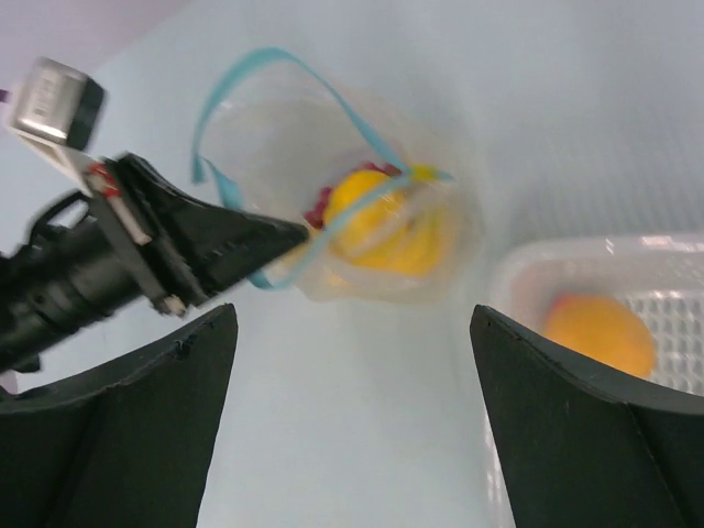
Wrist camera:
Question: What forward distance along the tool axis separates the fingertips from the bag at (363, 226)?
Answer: ~0.164 m.

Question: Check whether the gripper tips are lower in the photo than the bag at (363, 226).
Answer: Yes.

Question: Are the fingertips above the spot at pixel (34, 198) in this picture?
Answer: No.

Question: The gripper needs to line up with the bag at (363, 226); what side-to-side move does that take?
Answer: Right by 0.006 m.

